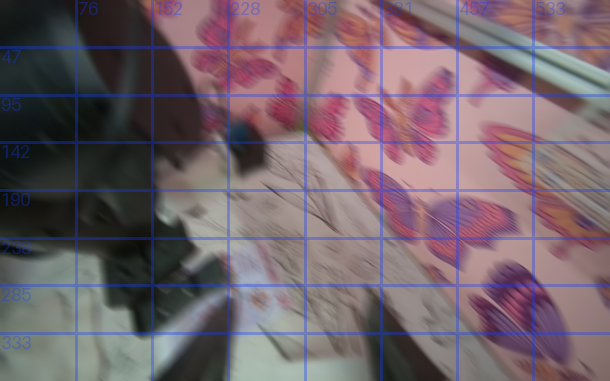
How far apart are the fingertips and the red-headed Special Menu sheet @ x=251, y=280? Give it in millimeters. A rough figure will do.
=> 336 millimetres
